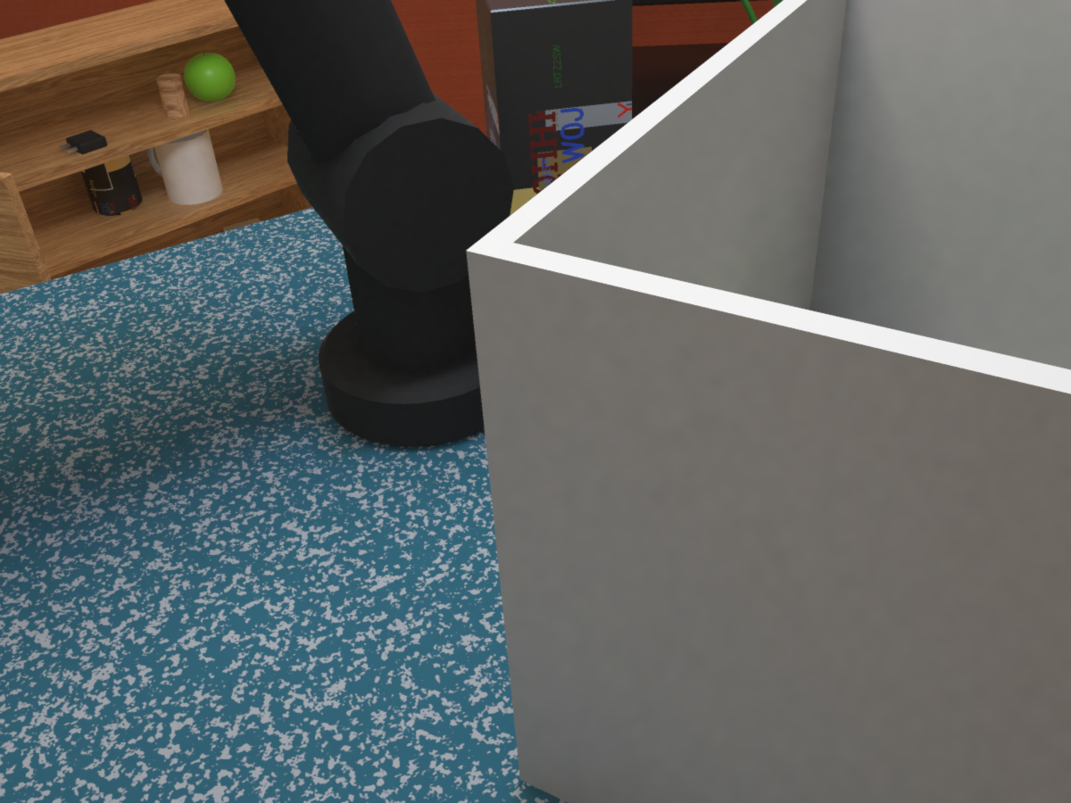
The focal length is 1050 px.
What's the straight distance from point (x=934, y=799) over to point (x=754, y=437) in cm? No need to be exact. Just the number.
12
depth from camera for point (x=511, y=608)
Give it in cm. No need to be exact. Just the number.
33
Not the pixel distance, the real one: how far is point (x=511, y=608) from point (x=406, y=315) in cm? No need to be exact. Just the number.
23
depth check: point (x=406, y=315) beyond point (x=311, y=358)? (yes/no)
No.
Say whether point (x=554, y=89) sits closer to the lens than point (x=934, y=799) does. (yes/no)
No.
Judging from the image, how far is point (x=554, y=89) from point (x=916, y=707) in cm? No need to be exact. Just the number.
37
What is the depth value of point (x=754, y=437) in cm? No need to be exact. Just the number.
25
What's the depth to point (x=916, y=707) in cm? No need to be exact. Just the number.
27
